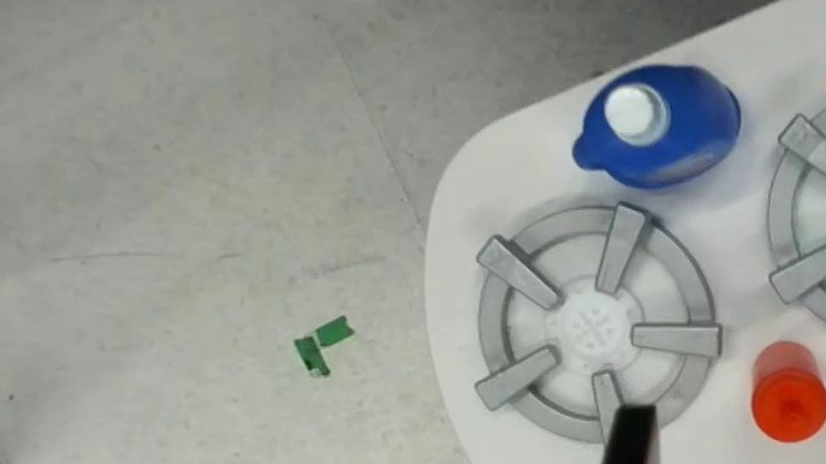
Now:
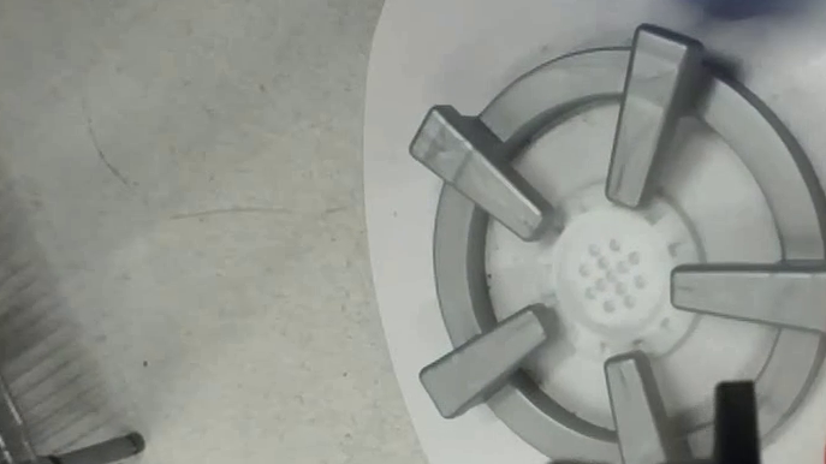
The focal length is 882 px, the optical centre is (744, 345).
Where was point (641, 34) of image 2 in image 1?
[619, 207]
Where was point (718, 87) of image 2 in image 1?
[655, 232]
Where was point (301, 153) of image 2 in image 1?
[195, 206]
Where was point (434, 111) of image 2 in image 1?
[494, 238]
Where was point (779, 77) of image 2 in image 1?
[683, 226]
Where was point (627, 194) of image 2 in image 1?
[608, 286]
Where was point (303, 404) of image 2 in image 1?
[190, 429]
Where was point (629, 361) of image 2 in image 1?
[606, 374]
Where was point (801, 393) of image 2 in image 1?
[698, 388]
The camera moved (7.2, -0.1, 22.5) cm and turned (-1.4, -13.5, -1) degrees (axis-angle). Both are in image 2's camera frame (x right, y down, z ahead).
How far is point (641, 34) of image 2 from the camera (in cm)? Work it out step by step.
Same point in image 1: (619, 207)
Lens distortion: small
Without the rotation = (619, 207) rotated by (1.4, 13.5, 1) degrees = (830, 185)
Parallax in x = 830 − 641 = 189 px
Pixels from centre = 830 − 744 = 86 px
Depth = (focal length × move right − pixels from centre × move ahead) / parallax = (882 × 7.2 − 86 × 22.5) / 189 = (6350.4 − 1935) / 189 = 4415.4 / 189 = 23.4 cm
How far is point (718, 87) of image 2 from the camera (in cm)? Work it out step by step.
Same point in image 1: (655, 232)
Lens distortion: small
Without the rotation = (655, 232) rotated by (1.4, 13.5, 1) degrees = (866, 210)
Parallax in x = 866 − 718 = 148 px
Pixels from centre = 866 − 744 = 122 px
Depth = (focal length × move right − pixels from centre × move ahead) / parallax = (882 × 7.2 − 122 × 22.5) / 148 = (6350.4 − 2745) / 148 = 3605.4 / 148 = 24.4 cm
